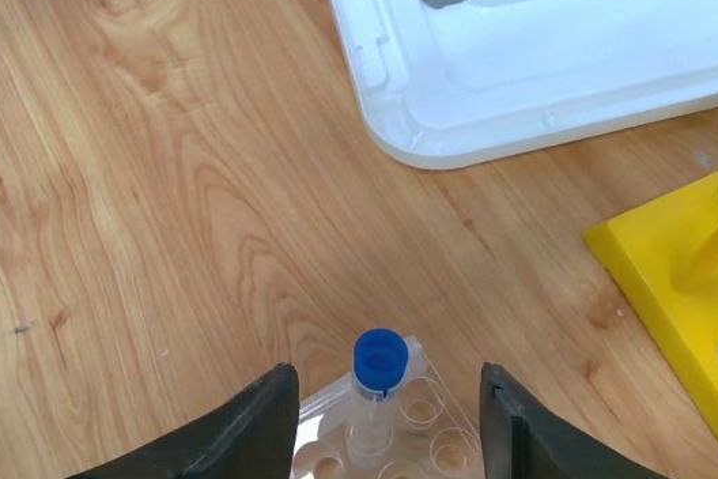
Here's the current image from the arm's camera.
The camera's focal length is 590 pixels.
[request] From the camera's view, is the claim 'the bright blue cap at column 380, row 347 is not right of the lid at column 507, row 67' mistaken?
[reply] no
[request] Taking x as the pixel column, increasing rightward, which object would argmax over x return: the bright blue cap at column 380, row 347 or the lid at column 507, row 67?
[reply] the lid
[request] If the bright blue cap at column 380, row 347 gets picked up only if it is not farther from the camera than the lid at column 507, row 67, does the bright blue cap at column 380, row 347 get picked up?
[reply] yes
